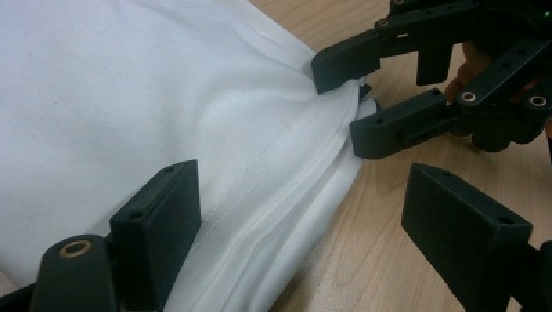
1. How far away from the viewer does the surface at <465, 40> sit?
16.3 cm.
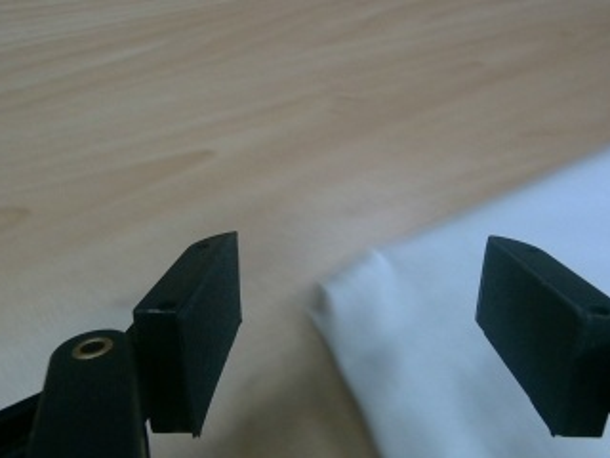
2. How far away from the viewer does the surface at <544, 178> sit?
19.6 cm.
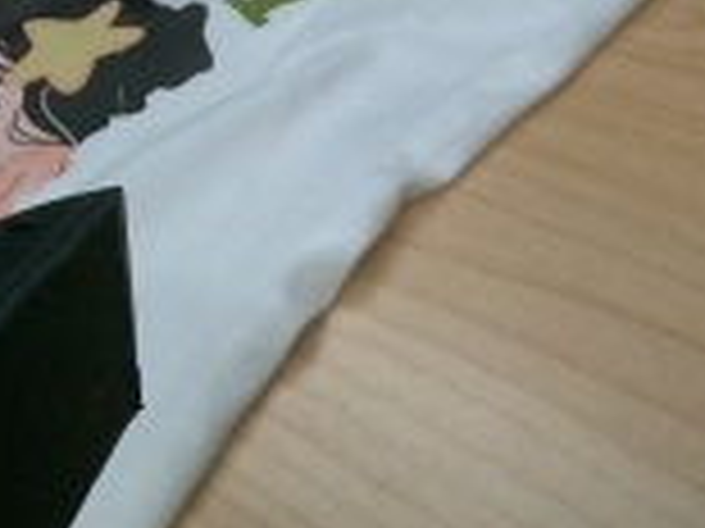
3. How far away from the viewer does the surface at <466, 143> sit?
21.6 cm.
